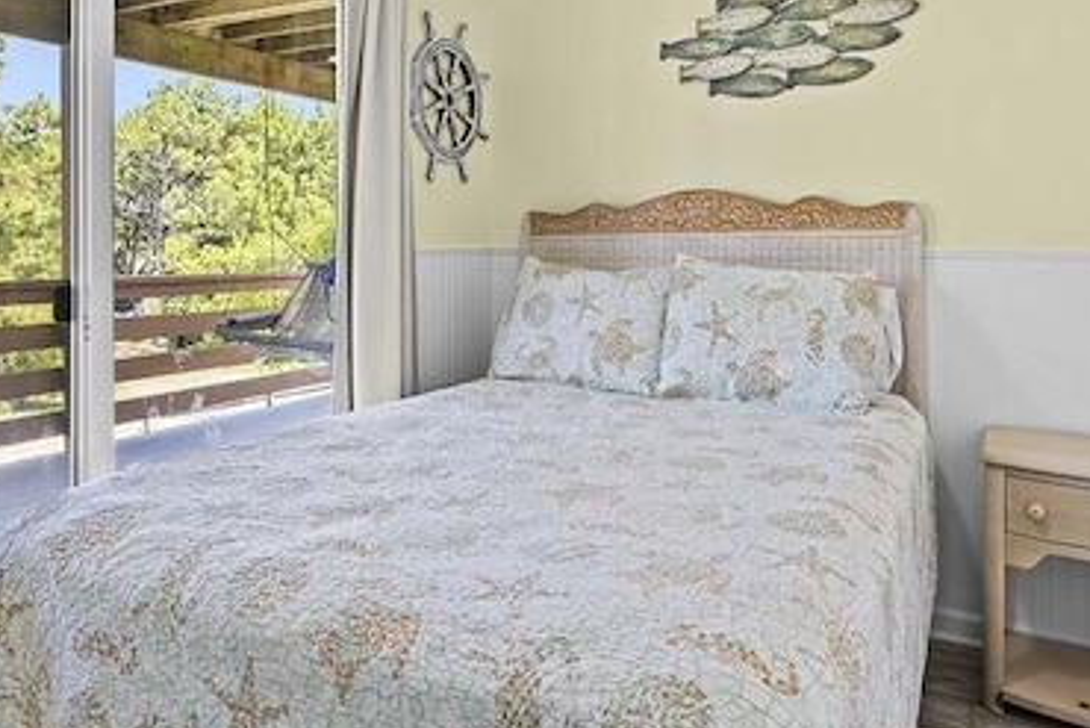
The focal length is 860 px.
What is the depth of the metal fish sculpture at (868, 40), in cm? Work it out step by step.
Edges: (824, 39), (901, 36)
Physical size: about 25.5 cm
Apparent size = sqrt((901 - 824)^2 + (39 - 36)^2) = 77 px
Depth = focal length * physical size / apparent size = 860 * 25.5 / 77 = 284.8 cm
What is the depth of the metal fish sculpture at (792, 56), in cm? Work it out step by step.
Edges: (757, 65), (834, 50)
Physical size: about 27.1 cm
Apparent size = sqrt((834 - 757)^2 + (65 - 50)^2) = 78 px
Depth = focal length * physical size / apparent size = 860 * 27.1 / 78 = 298.8 cm
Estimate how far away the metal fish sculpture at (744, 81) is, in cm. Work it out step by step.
Edges: (707, 83), (790, 83)
Physical size: about 29.3 cm
Apparent size = 790 - 707 = 83 px
Depth = focal length * physical size / apparent size = 860 * 29.3 / 83 = 303.6 cm
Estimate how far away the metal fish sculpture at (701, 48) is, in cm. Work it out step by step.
Edges: (658, 55), (734, 41)
Physical size: about 28.2 cm
Apparent size = sqrt((734 - 658)^2 + (55 - 41)^2) = 77 px
Depth = focal length * physical size / apparent size = 860 * 28.2 / 77 = 315.0 cm
